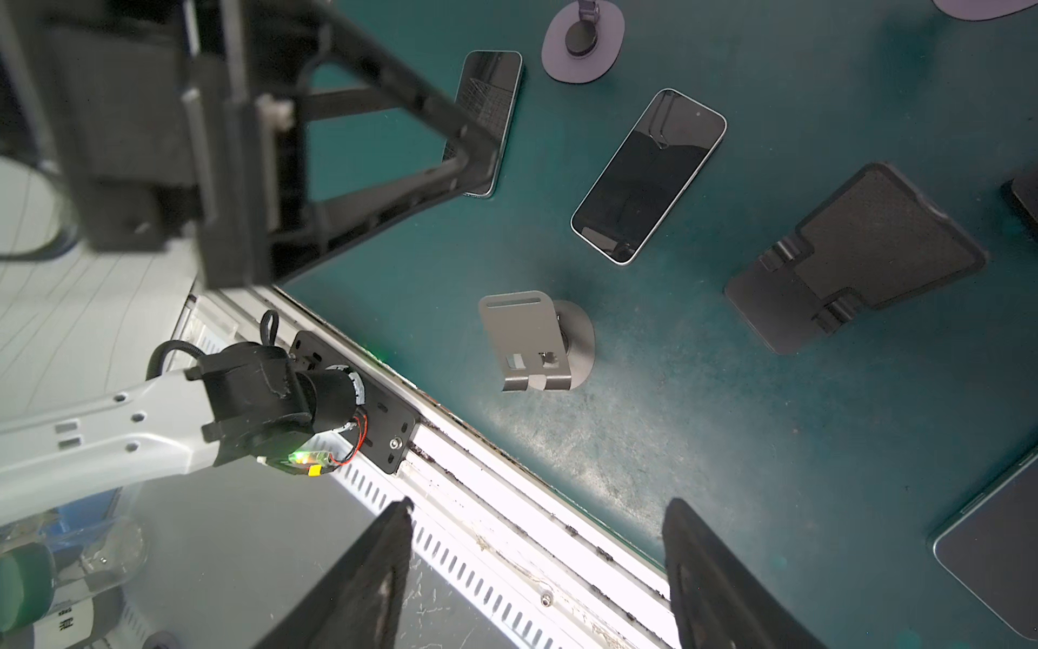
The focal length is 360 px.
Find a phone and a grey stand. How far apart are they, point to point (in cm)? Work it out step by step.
Phone: at (672, 140), depth ≈ 33.4 cm
Grey stand: at (542, 332), depth ≈ 27.3 cm
Offset in the image plane ≈ 20.0 cm
Depth offset = 33.4 - 27.3 = 6.1 cm
Total distance = sqrt(offset in the image plane^2 + depth offset^2) = sqrt(20.0^2 + 6.1^2) = 20.9 cm
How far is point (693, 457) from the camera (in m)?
0.31
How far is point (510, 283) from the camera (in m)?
0.38
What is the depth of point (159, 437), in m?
0.25
